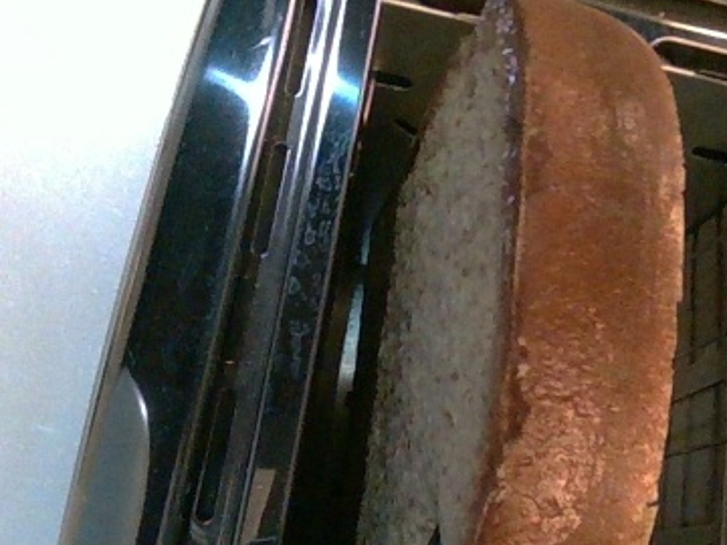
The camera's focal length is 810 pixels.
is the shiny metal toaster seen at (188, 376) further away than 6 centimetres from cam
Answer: Yes.
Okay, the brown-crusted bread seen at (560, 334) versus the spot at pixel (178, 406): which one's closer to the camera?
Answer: The brown-crusted bread seen at (560, 334).
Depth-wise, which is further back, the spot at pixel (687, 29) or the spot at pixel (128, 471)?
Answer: The spot at pixel (687, 29).
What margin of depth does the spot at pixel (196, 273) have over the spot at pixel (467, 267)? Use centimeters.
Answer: Around 4.8 centimetres.
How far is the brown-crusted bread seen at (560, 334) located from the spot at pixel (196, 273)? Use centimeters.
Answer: Around 7.9 centimetres.
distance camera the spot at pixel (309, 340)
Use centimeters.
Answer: Around 13.5 centimetres.
